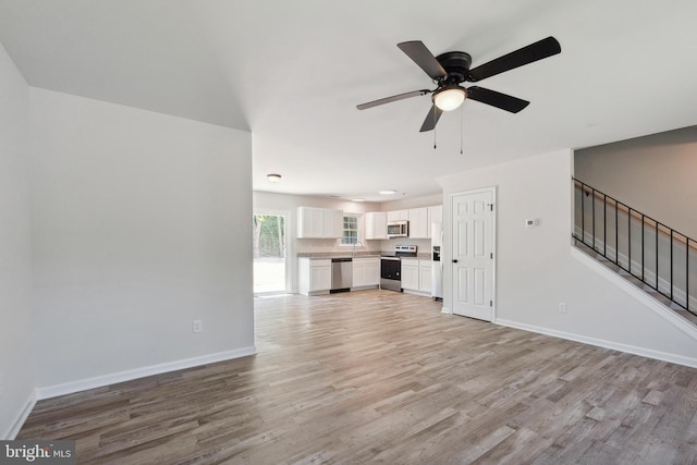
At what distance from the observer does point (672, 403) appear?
2.41 metres

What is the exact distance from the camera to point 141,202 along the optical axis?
2.91 meters

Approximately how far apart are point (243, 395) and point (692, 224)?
5.56 metres

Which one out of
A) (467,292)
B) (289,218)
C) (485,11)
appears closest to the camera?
(485,11)

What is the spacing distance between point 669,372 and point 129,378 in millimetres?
5039

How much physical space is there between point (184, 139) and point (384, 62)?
7.12ft

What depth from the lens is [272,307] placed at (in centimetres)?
595

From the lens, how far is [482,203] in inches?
195

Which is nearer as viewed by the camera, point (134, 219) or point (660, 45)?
point (660, 45)

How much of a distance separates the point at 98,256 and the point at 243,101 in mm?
1850

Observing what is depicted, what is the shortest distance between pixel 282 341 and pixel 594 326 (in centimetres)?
382

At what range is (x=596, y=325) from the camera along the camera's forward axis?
376 cm

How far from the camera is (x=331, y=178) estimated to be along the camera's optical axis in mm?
5656

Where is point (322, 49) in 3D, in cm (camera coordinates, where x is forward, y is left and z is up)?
(198, 16, 117)

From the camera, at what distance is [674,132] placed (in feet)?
13.3

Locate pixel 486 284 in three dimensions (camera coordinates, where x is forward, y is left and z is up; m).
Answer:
(4.88, -2.16, -0.82)

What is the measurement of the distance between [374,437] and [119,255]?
2.61 m

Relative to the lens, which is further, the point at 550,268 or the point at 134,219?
the point at 550,268

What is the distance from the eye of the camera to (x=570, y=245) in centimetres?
398

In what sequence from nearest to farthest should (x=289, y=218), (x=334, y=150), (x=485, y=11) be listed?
(x=485, y=11) < (x=334, y=150) < (x=289, y=218)

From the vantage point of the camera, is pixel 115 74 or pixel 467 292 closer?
pixel 115 74

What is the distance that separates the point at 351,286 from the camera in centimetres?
793

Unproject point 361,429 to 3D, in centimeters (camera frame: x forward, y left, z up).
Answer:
(208, -8, -132)
